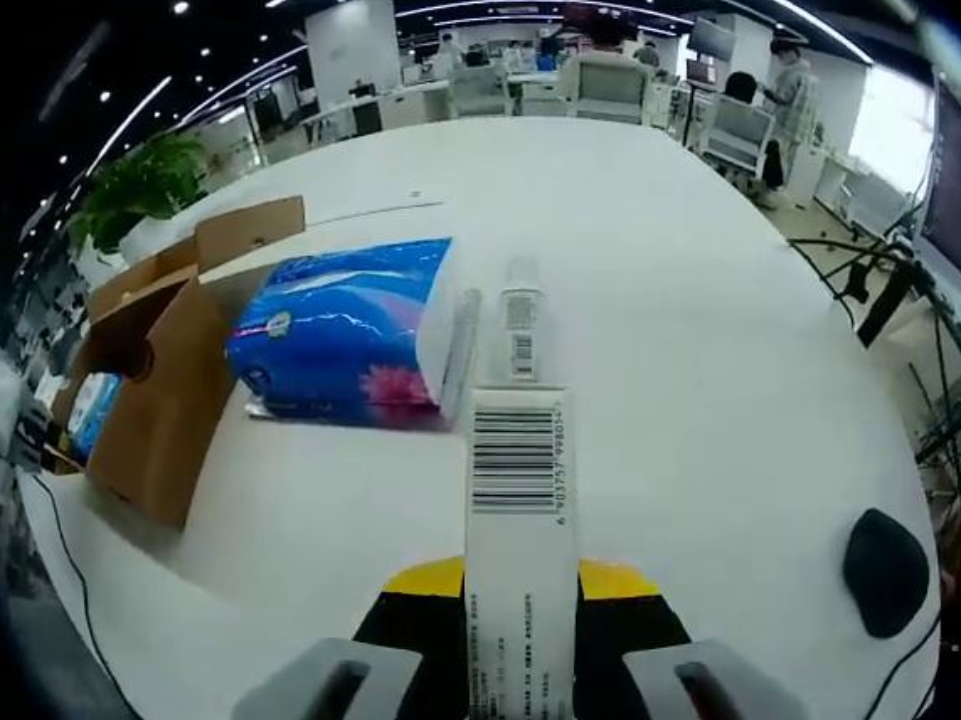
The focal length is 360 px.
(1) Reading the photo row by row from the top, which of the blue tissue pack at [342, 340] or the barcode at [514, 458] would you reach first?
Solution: The blue tissue pack.
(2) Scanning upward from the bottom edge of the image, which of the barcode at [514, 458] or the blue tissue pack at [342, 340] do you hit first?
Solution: The barcode.
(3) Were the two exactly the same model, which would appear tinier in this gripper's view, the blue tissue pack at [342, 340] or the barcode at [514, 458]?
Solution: The blue tissue pack.
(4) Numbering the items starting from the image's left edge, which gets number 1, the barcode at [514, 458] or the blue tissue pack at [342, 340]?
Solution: The blue tissue pack.
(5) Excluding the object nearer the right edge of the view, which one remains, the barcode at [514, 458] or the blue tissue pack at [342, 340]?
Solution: The blue tissue pack.
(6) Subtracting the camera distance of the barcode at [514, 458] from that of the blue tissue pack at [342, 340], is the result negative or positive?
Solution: Positive.
